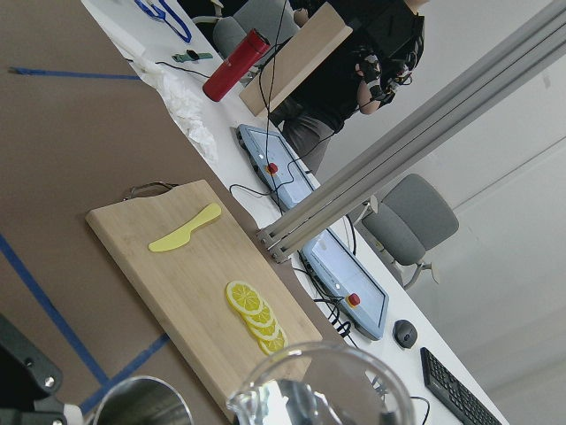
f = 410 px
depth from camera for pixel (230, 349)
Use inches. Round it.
20
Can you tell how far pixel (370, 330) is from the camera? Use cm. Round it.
99
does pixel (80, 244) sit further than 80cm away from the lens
No
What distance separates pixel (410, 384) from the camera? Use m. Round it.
1.04
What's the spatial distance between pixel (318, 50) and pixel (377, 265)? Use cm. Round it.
70
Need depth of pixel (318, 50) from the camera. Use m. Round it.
1.22
